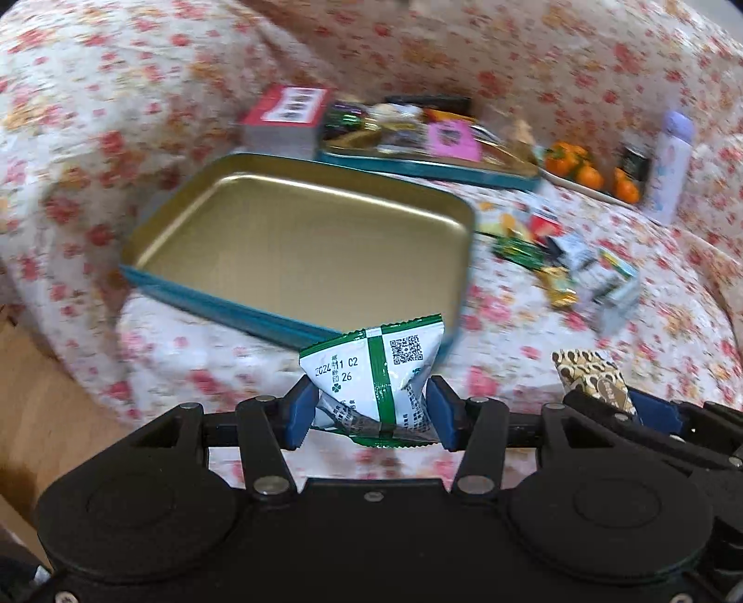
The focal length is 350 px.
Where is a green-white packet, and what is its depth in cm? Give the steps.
Position in the image: (370, 375)
Edges: (368, 329), (392, 446)
Apparent size = sqrt((392 - 368)^2 + (446 - 329)^2) = 119 px
Real size ≈ 5.0 cm
Depth = focal length * real size / apparent size = 350 * 5.0 / 119 = 14.7 cm
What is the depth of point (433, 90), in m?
0.498
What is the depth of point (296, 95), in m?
0.430
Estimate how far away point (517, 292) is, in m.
0.302
